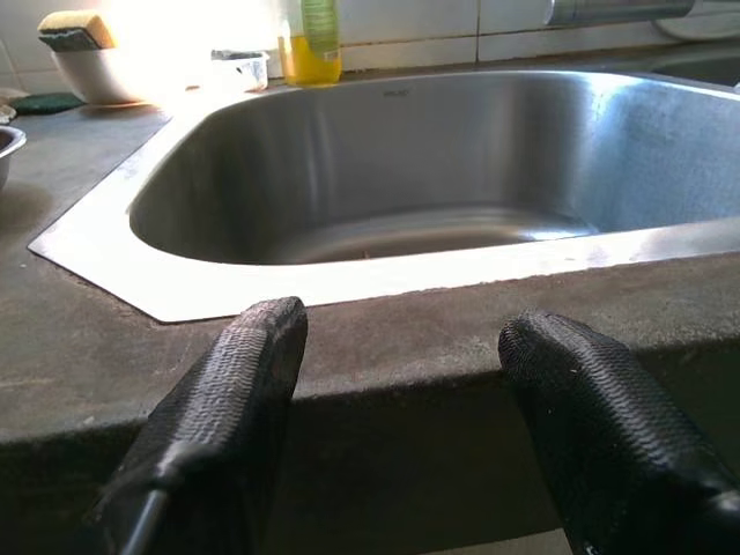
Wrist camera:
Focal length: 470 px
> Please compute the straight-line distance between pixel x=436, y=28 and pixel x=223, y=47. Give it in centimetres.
26.5 cm
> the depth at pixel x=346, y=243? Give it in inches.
23.6 in
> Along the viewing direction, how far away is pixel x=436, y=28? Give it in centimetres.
59.6 cm
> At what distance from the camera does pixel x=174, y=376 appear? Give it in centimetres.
11.7 cm
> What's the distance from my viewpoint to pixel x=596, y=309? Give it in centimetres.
13.3 cm
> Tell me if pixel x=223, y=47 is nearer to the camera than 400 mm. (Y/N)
N
